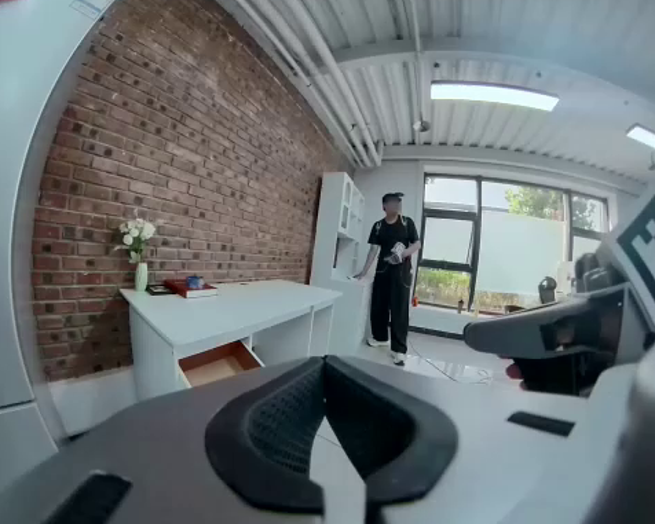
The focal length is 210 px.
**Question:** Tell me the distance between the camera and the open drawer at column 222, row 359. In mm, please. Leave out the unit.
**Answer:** 733

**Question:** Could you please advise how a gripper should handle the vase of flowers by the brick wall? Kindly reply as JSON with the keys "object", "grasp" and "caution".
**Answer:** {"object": "vase of flowers", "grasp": "hold the body of the vase gently from the sides", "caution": "keep it upright and avoid crushing the flowers"}

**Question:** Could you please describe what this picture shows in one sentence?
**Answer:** A wide-angle view past a black gripper shows a room with a brick wall, a white desk with flowers on it, and a person in dark clothes standing near large windows.

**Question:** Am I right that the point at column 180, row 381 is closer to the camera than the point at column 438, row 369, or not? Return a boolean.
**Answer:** True

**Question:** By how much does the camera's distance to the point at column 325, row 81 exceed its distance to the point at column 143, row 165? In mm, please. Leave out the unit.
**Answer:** 795

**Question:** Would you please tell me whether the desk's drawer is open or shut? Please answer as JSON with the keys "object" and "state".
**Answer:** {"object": "desk drawer", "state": "open"}

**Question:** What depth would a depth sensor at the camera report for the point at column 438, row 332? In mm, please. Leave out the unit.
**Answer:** 2780

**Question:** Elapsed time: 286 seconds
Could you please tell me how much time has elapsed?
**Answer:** The elapsed time is 286 seconds.

